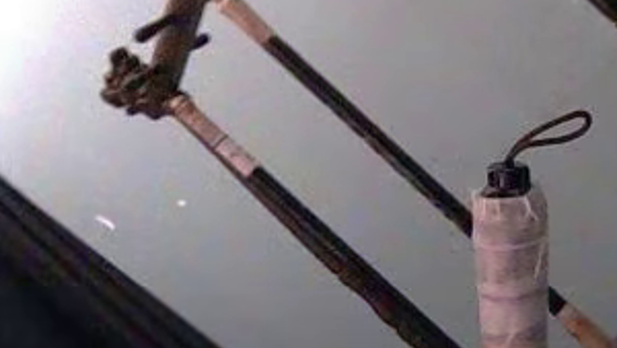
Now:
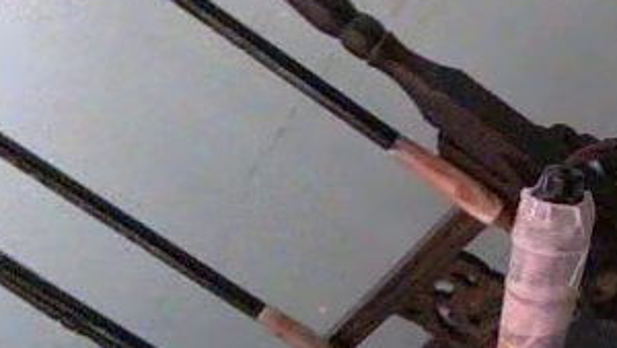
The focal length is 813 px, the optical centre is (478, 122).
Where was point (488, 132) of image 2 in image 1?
out of view
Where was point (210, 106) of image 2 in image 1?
[476, 82]
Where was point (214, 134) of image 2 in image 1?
[473, 110]
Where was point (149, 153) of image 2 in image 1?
[403, 119]
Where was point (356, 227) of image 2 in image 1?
[598, 223]
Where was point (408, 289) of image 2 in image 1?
out of view
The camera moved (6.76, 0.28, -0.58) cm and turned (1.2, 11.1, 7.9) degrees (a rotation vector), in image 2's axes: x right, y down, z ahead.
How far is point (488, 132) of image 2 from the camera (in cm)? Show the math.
Match in image 1: out of view, so can't triangulate
Estimated depth ≈ 24.0 cm
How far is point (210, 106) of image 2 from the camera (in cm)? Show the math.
Match in image 1: (476, 82)
Lens distortion: small
Corrected for the turn = (476, 82) rotated by (-1.2, -11.1, -7.9) degrees = (313, 110)
Shift in x = 313 − 210 = 103 px
Pixels from centre = 313 − 478 = -165 px
Depth = (focal length × move right − pixels from centre × move ahead) ÷ shift = (813 × 6.76 − (-165) × (-0.58)) ÷ 103 = (5495.88 − 95.7) ÷ 103 = 5400.18 ÷ 103 = 52.4 cm
